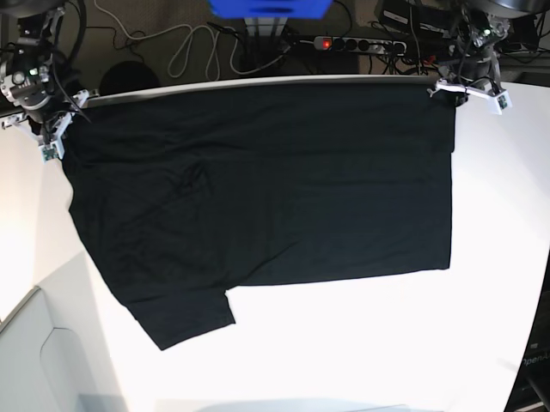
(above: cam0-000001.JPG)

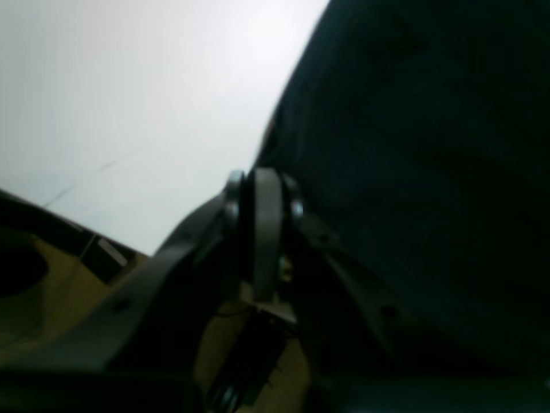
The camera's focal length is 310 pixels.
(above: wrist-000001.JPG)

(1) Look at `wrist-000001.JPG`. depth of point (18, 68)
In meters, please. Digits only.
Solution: 0.116
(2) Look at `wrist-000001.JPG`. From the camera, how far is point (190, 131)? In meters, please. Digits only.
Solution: 0.130
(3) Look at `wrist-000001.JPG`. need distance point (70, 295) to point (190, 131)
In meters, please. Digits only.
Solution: 0.879
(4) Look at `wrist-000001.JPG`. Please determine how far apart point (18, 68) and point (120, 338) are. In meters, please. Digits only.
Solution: 0.126
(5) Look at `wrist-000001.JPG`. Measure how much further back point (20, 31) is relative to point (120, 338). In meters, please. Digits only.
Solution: 0.065
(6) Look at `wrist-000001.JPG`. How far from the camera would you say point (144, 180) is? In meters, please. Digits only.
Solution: 0.127
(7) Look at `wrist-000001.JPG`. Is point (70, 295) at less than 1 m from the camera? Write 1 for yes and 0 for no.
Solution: 1
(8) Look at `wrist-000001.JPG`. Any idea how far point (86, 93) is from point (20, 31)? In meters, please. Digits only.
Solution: 0.034
